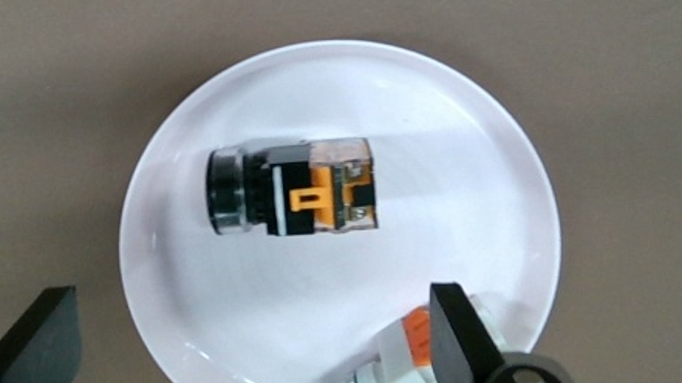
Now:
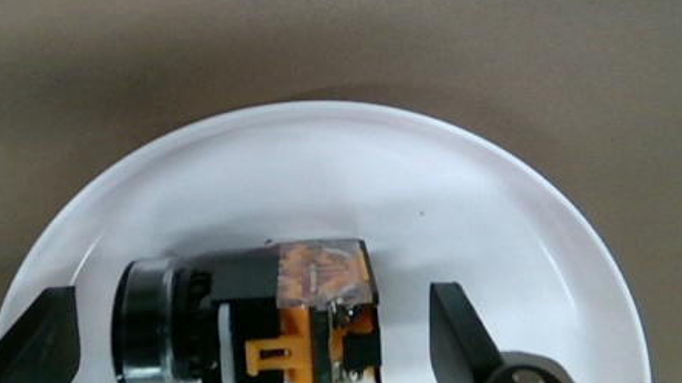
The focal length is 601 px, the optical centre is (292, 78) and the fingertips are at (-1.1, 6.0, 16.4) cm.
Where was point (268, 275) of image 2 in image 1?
[303, 153]
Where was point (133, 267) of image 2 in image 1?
[215, 154]
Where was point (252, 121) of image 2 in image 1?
[290, 55]
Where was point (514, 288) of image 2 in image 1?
[468, 171]
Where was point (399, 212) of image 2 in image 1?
[390, 118]
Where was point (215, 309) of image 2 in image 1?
[271, 169]
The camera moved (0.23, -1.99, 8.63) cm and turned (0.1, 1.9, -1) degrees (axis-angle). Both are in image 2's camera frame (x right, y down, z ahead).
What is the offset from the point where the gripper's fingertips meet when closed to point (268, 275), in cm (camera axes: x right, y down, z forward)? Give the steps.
Match in image 1: (303, 153)
Lens distortion: small
With the camera's turn undone = (303, 153) rotated by (-0.1, -1.9, 1) degrees = (282, 154)
Parallax in y = 154 − 275 = -121 px
Pixels from centre = 154 − 78 = 76 px
Depth = (focal length × move down − pixels from centre × move ahead) / parallax = (601 × (-1.99) − 76 × 8.63) / (-121) = (-1195.99 − 655.88) / (-121) = -1851.87 / (-121) = 15.3 cm
Right of the camera = (x − centre x) × depth / focal length = (268 − 292) × 15.3 / 601 = -0.6 cm
Down from the camera = (y − centre y) × depth / focal length = (275 − 78) × 15.3 / 601 = 5.0 cm
From the fingertips = (right, down, depth) − fingertips = (-0.6, 5.0, 15.3) − (-1.1, 6.0, 16.4) = (0.5, -1.0, -1.1) cm
Between the fingers? yes
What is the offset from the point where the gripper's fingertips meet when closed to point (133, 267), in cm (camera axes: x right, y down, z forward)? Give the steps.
Match in image 1: (215, 154)
Lens distortion: small
With the camera's turn undone = (215, 154) rotated by (-0.1, -1.9, 1) degrees = (193, 154)
Parallax in y = 154 − 267 = -113 px
Pixels from centre = 154 − 78 = 76 px
Depth = (focal length × move down − pixels from centre × move ahead) / parallax = (601 × (-1.99) − 76 × 8.63) / (-113) = (-1195.99 − 655.88) / (-113) = -1851.87 / (-113) = 16.4 cm
Right of the camera = (x − centre x) × depth / focal length = (133 − 292) × 16.4 / 601 = -4.3 cm
Down from the camera = (y − centre y) × depth / focal length = (267 − 78) × 16.4 / 601 = 5.2 cm
From the fingertips = (right, down, depth) − fingertips = (-4.3, 5.2, 16.4) − (-1.1, 6.0, 16.4) = (-3.2, -0.8, 0.0) cm
Between the fingers? maybe
